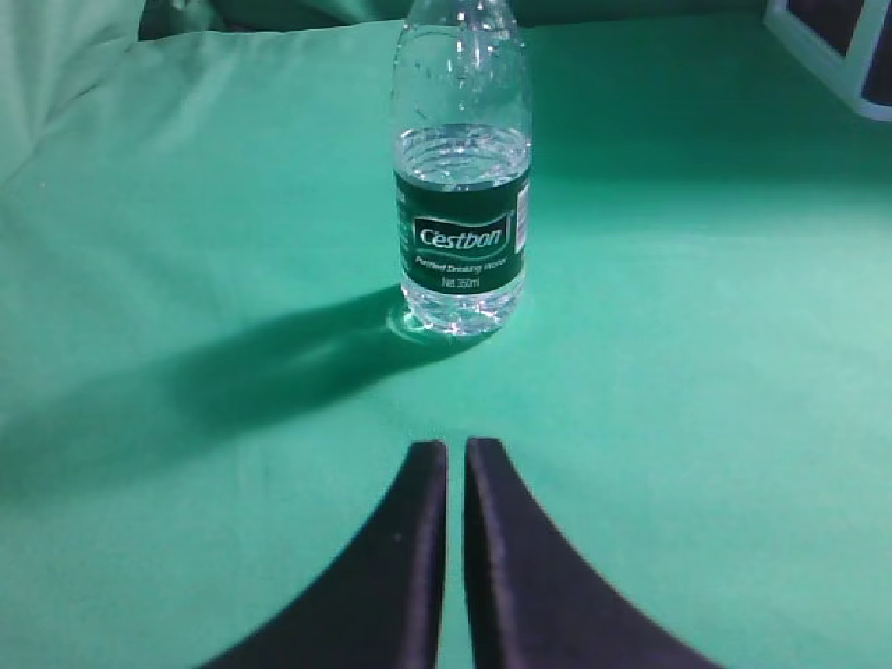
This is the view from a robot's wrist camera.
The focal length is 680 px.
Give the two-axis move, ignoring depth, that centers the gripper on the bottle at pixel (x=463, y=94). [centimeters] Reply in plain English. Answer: The horizontal and vertical correction to target the bottle is 0.2 cm to the right and 6.1 cm up.
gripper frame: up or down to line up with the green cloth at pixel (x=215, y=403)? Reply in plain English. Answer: To aim directly at the green cloth at pixel (x=215, y=403), the end effector must shift, in its own frame, down.
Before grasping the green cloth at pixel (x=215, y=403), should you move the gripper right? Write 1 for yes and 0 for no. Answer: 0
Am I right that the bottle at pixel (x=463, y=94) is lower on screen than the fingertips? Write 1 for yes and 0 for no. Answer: 0.
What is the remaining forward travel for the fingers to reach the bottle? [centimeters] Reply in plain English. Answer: Ignoring sideways offset, the bottle is ahead of the fingertips along the gripper's pointing direction by 16.4 cm.
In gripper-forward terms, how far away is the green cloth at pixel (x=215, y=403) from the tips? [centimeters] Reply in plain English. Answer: The approach depth from the fingertips to the green cloth at pixel (x=215, y=403) is about 16.2 cm.
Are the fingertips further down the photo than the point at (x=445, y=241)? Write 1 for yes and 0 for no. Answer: 1.
